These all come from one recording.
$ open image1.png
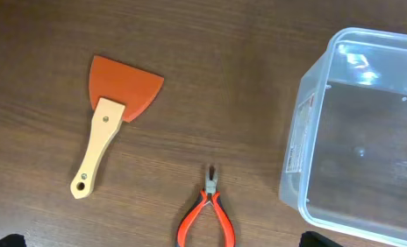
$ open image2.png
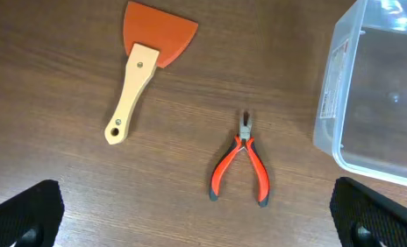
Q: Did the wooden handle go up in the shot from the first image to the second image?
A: yes
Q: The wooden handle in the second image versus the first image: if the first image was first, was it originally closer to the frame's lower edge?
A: yes
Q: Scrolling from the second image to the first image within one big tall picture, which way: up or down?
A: up
